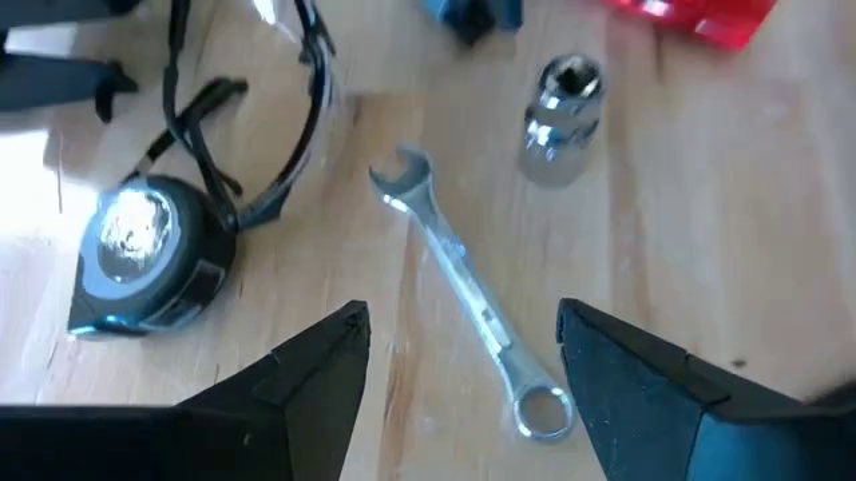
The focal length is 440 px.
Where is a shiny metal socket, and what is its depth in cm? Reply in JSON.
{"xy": [561, 118], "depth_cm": 14.7}
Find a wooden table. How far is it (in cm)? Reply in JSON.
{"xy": [749, 201], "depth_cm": 18.1}
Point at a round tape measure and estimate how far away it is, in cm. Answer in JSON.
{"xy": [141, 258], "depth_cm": 16.8}
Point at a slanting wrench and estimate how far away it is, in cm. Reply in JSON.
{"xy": [464, 293], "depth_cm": 18.0}
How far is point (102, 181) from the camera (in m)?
0.224
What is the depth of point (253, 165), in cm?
21.6
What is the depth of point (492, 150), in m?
0.202
